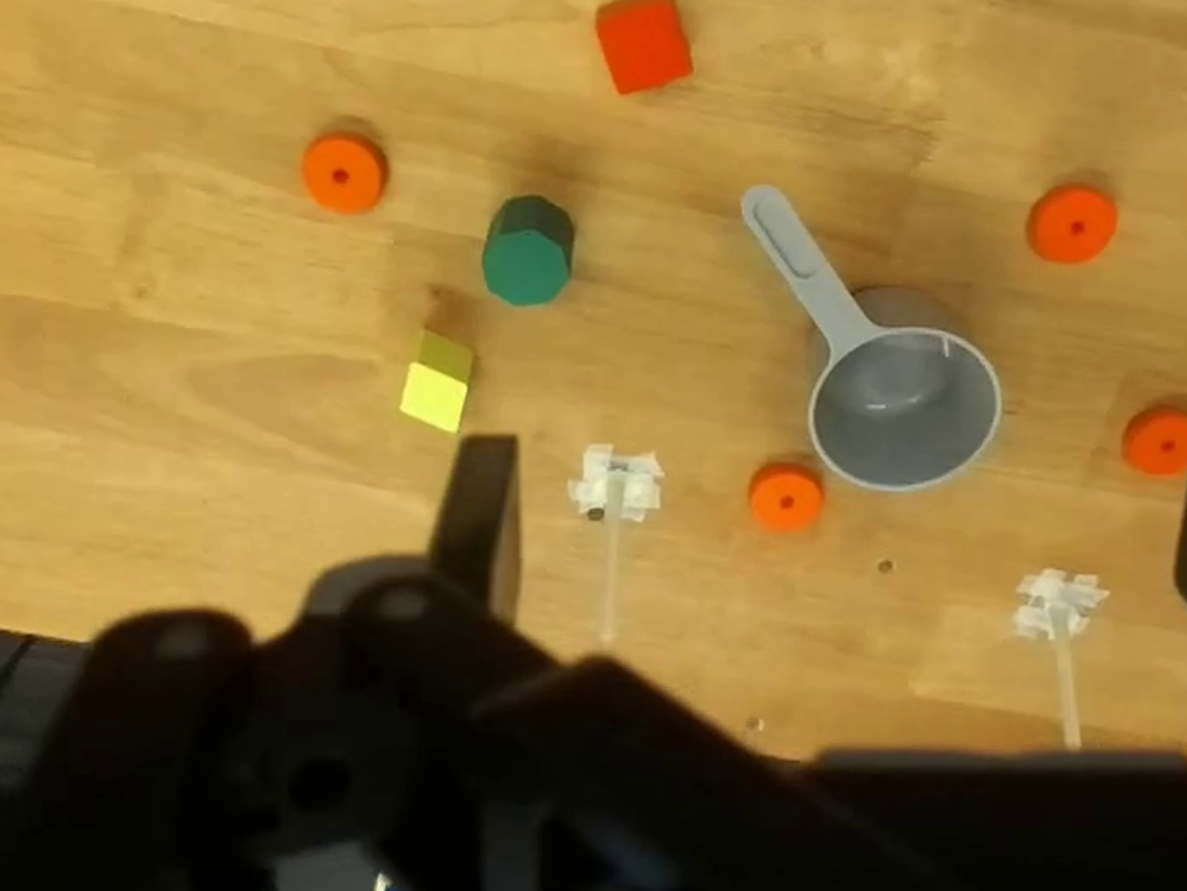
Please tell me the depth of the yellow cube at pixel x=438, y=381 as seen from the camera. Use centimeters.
57.6

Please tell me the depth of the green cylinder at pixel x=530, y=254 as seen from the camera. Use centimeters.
52.9

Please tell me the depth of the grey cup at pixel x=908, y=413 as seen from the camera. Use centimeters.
61.4

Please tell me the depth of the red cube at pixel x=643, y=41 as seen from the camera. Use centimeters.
50.4

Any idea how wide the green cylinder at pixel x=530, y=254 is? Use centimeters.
3.8

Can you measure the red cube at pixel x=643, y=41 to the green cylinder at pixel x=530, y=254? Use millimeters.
101

